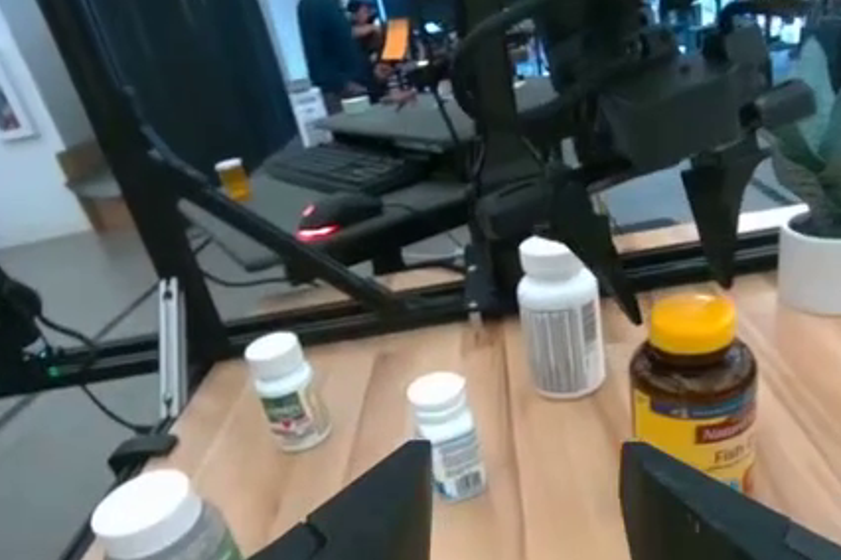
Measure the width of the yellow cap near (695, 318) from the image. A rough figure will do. The yellow cap near (695, 318): about 45 mm.
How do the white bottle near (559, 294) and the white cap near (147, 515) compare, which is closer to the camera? The white cap is closest.
